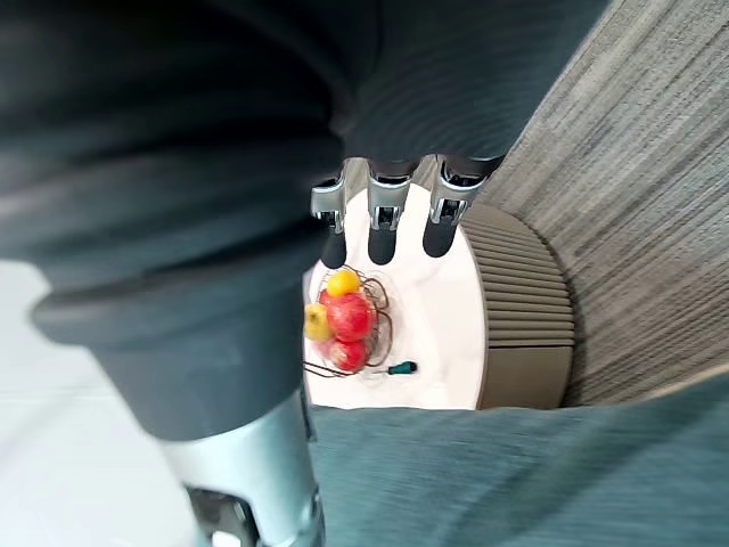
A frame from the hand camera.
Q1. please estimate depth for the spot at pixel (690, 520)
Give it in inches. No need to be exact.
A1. Roughly 5 inches.

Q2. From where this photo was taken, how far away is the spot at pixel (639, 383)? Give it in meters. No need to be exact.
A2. Estimated at 0.54 meters.

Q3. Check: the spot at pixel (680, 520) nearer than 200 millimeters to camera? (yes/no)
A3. yes

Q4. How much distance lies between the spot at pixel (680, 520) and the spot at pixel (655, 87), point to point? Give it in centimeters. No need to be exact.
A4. Roughly 67 centimeters.

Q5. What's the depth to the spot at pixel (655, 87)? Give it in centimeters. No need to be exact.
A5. 53 centimeters.

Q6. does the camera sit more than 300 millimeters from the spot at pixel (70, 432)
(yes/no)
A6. yes

